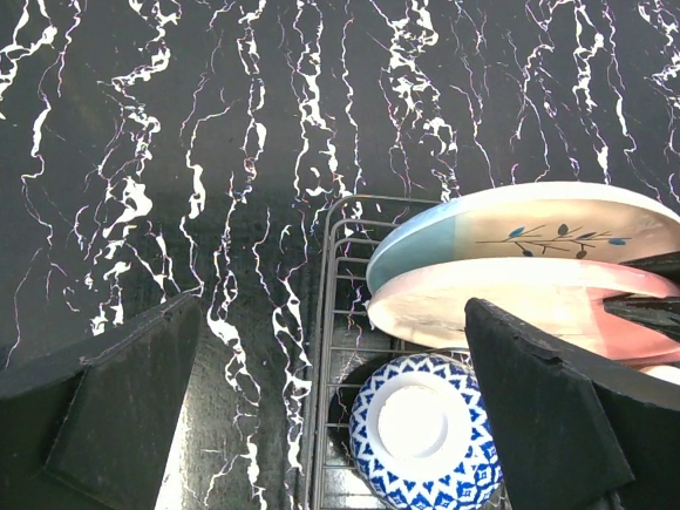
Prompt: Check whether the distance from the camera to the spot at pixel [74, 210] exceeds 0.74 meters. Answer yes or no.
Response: no

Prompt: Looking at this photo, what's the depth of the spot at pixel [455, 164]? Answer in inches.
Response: It's about 18.2 inches away.

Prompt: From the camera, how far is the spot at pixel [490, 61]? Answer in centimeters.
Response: Around 50.7 centimeters.

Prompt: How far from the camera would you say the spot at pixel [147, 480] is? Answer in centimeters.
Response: It's about 11.0 centimeters away.

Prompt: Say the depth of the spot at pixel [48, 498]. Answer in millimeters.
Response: It's roughly 73 millimeters from the lens.

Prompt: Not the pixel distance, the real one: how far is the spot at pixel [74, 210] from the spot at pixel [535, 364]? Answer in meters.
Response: Straight line: 0.403 meters.

